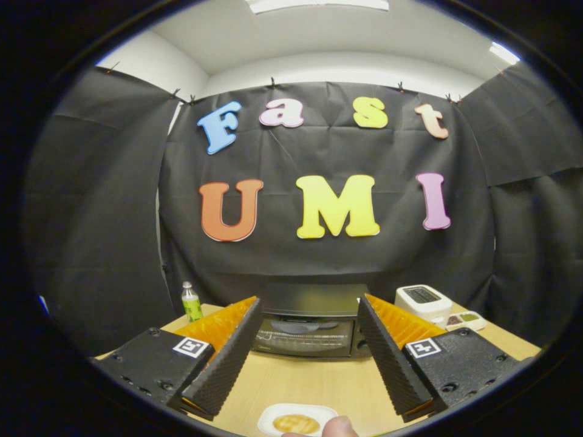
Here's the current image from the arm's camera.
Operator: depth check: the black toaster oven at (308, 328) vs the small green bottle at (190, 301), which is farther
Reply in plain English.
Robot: Comparing the black toaster oven at (308, 328) with the small green bottle at (190, 301), the object at greater depth is the small green bottle.
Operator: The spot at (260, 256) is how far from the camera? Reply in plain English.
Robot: The depth of the spot at (260, 256) is 80.9 cm.
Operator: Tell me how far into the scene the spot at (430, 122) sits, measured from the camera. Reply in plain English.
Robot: Judging by eye, the spot at (430, 122) is 83.5 cm from the camera.
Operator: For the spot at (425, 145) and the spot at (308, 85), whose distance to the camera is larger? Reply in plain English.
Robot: Comparing the spot at (425, 145) with the spot at (308, 85), the object at greater depth is the spot at (308, 85).
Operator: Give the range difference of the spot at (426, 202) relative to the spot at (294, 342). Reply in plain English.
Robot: Compared with the spot at (294, 342), the spot at (426, 202) is farther from the lens by 34.5 cm.
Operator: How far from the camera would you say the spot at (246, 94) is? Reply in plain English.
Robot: The range from the camera to the spot at (246, 94) is 103.0 cm.
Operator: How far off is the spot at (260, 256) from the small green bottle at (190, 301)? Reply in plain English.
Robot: The segment joining the small green bottle at (190, 301) and the spot at (260, 256) has a length of 36.4 cm.
